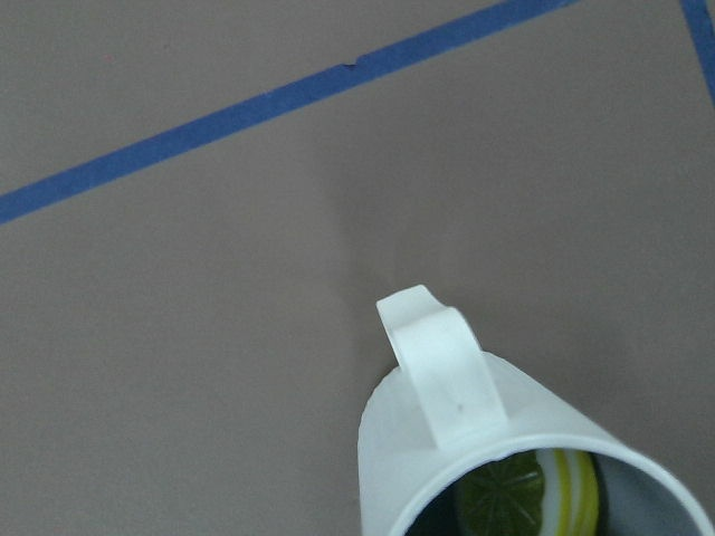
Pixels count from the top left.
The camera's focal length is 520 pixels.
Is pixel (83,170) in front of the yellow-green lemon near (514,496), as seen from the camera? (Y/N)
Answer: N.
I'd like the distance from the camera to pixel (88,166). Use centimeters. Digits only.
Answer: 19.6
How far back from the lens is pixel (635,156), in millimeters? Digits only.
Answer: 203
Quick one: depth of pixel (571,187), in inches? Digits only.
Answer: 8.0
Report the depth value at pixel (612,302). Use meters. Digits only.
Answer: 0.208
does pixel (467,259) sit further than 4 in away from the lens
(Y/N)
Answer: Y.
